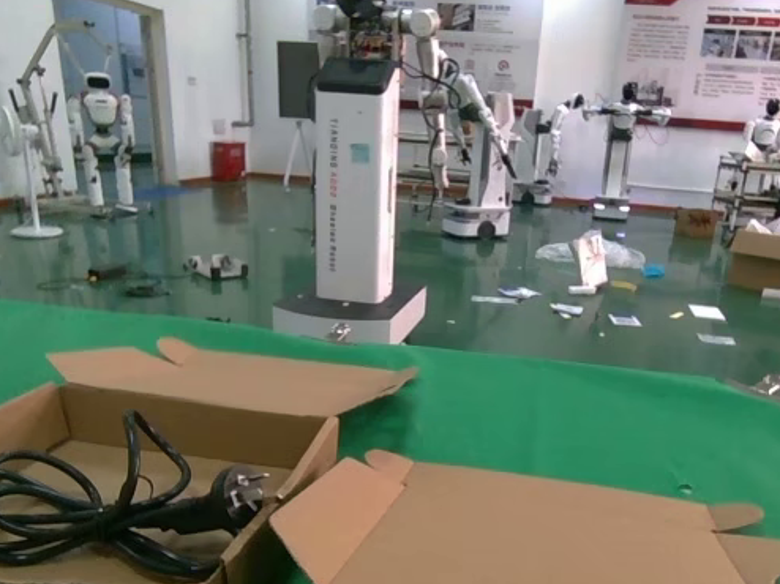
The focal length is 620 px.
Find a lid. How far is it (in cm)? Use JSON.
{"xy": [243, 381], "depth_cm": 61.8}
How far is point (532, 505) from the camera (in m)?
0.459
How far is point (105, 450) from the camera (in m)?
0.514
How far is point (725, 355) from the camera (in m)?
3.207
